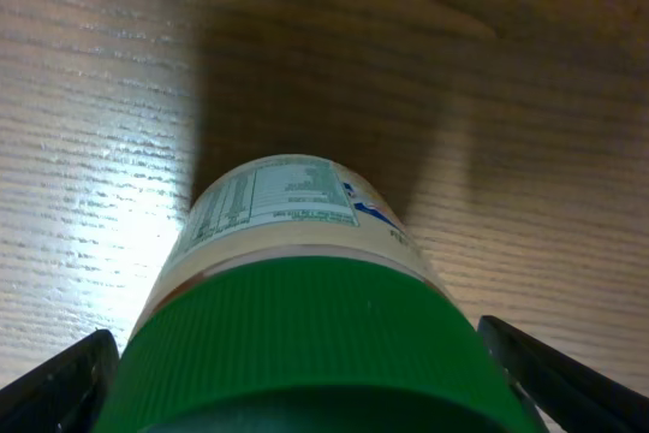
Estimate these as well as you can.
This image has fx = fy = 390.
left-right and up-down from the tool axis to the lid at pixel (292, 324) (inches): 0.0 to the right; 1.4 up
